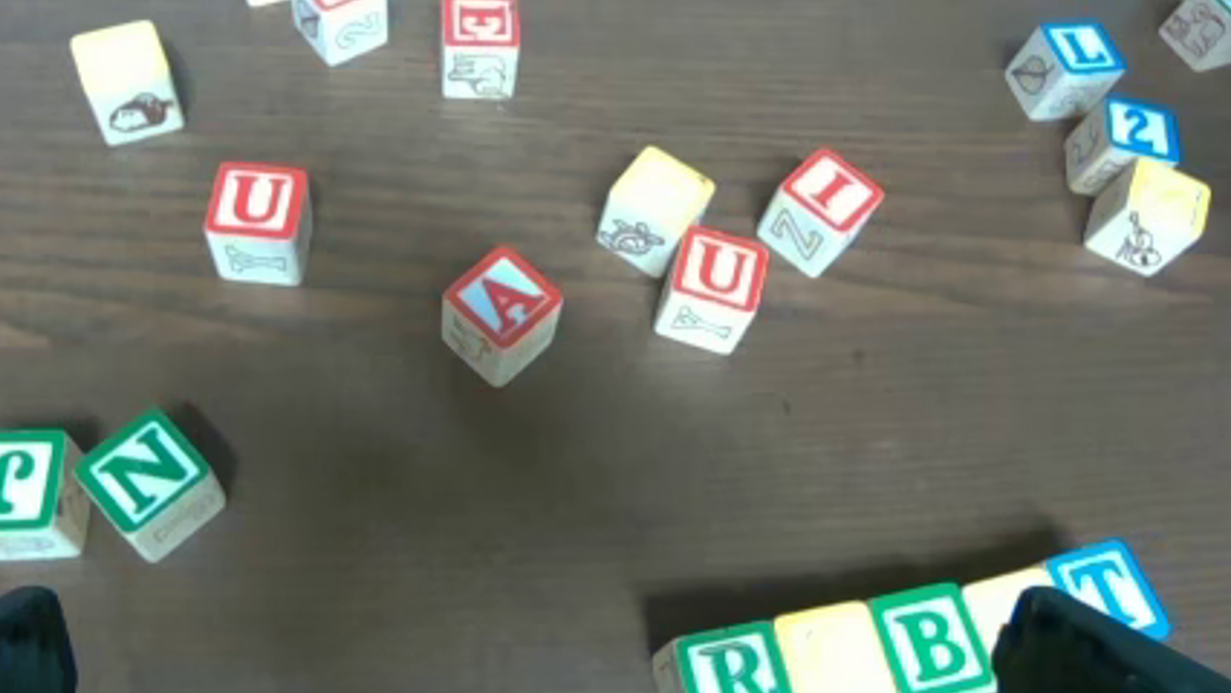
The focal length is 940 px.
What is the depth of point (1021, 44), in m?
0.445
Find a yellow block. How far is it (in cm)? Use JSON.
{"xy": [839, 668], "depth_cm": 26.3}
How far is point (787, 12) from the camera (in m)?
0.439
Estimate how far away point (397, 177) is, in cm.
36.7
